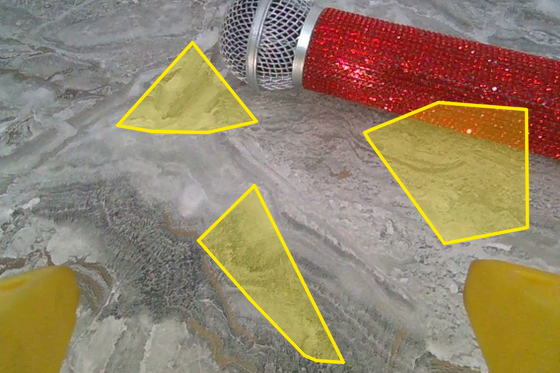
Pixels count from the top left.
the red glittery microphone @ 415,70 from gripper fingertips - 10.8 centimetres.
